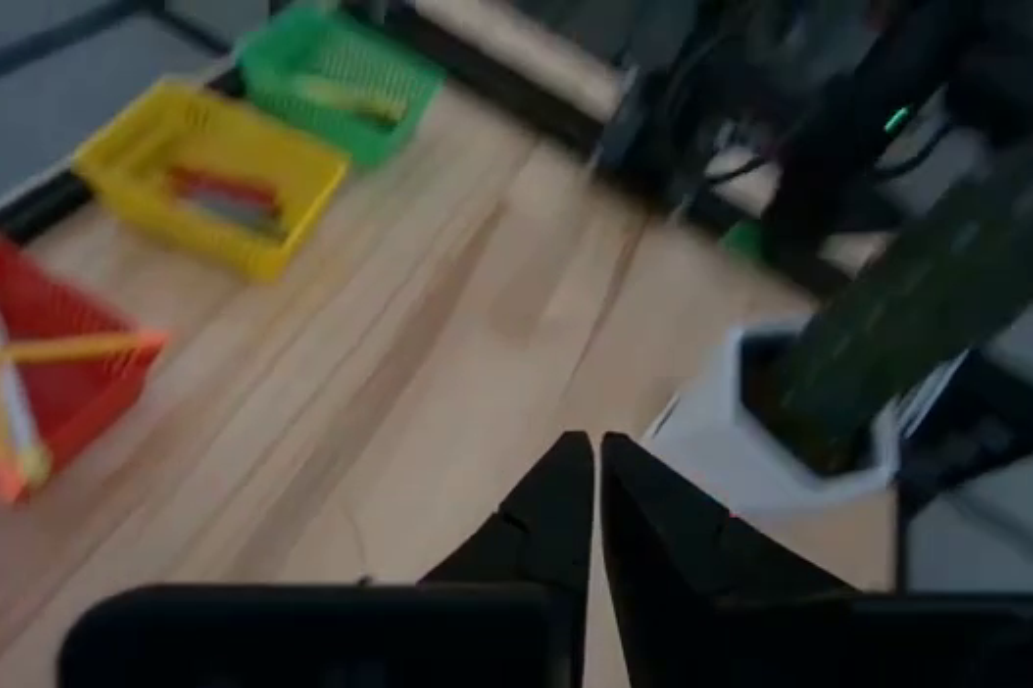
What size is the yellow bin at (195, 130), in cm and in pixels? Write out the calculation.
Physical size ≈ 16.2 cm
Edge pixels: (107, 126), (315, 227)
Apparent size = sqrt((315 - 107)^2 + (227 - 126)^2) = 231 px
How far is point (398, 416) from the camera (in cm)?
47.2
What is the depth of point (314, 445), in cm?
43.8
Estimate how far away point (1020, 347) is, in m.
2.348
